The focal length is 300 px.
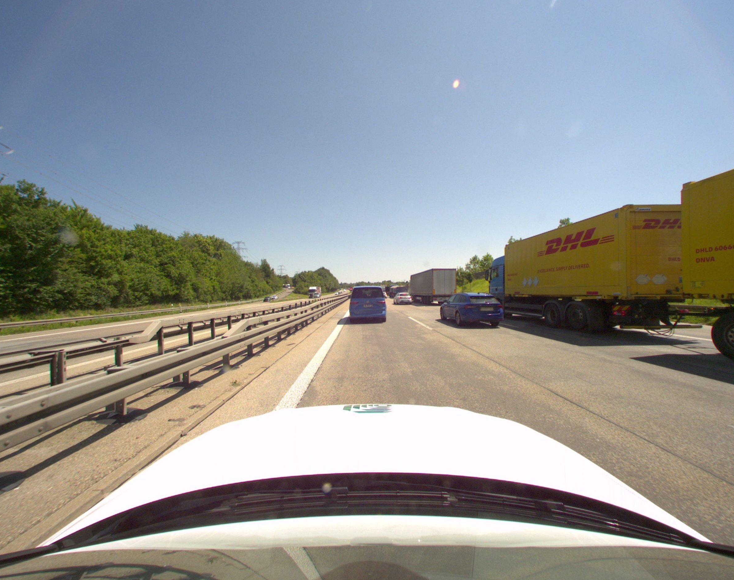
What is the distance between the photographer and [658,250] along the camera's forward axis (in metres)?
8.76

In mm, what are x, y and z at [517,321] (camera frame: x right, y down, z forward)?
(7321, 1514, 14627)

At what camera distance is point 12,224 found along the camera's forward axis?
890 inches

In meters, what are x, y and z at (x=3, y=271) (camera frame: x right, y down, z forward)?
(-27.22, -1.39, 22.04)

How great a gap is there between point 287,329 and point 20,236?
26.3m

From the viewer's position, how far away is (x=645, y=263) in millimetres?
8759

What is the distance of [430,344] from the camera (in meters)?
8.61

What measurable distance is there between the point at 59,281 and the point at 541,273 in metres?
37.5

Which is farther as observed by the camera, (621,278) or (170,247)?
(170,247)

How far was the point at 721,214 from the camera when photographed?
6509mm

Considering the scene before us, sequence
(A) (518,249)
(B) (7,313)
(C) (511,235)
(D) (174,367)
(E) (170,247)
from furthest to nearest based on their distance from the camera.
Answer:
(E) (170,247), (C) (511,235), (B) (7,313), (A) (518,249), (D) (174,367)

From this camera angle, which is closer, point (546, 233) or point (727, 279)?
point (727, 279)

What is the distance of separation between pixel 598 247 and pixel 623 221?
45.4 inches

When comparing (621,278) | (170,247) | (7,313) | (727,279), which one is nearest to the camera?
(727,279)

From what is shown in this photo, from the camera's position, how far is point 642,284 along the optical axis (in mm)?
8736

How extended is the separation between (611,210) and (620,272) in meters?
1.94

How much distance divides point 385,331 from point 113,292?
35.9 metres

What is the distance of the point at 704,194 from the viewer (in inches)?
269

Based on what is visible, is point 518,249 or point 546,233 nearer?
point 546,233

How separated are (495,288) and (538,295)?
8.65 ft

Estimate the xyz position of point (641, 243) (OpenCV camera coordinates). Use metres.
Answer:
(7.91, -1.33, 8.74)

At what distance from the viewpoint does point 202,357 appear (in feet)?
15.4

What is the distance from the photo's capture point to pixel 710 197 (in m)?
6.70
